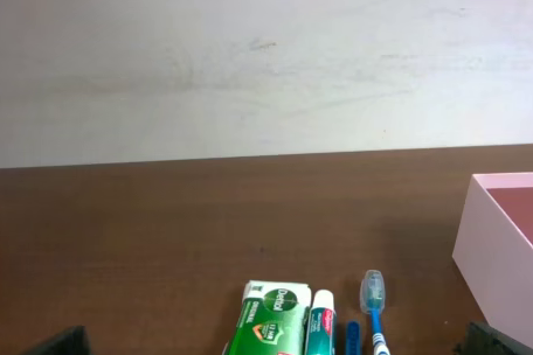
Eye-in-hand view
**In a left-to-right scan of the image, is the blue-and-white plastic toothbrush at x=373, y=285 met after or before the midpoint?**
after

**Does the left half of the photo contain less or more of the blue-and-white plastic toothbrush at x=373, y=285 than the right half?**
less

